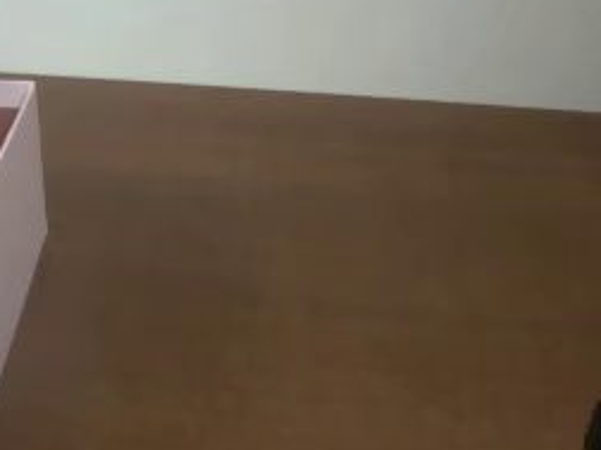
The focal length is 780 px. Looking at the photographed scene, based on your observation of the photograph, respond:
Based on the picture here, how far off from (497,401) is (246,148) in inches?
9.80

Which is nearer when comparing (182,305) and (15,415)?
(15,415)

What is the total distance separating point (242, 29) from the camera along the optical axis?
602mm

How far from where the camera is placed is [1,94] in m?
0.370

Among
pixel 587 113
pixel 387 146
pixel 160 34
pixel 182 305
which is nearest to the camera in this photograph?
pixel 182 305

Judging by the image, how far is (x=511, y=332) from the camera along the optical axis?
0.399m

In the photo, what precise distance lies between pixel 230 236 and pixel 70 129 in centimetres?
17.1

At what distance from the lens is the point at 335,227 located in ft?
1.508

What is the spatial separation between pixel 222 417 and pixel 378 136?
0.293 meters

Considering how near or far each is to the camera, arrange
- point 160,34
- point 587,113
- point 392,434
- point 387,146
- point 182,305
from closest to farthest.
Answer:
1. point 392,434
2. point 182,305
3. point 387,146
4. point 160,34
5. point 587,113

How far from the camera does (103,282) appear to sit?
1.289ft

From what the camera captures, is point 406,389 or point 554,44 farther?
point 554,44

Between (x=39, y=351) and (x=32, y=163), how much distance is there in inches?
3.68

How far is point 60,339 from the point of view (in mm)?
353

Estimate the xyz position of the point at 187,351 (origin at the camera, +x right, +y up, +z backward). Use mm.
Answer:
(-53, -58, -358)

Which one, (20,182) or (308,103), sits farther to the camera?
(308,103)

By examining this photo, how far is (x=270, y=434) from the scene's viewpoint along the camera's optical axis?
32.4 centimetres

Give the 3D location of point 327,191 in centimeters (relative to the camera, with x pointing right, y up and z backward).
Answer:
(1.5, 2.1, -49.4)

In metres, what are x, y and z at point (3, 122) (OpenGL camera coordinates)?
(-0.153, 0.052, -0.378)

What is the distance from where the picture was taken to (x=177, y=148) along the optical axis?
52.4 centimetres

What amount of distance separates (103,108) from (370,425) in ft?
1.097

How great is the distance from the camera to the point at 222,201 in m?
0.472

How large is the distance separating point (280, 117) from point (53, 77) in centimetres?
19.4
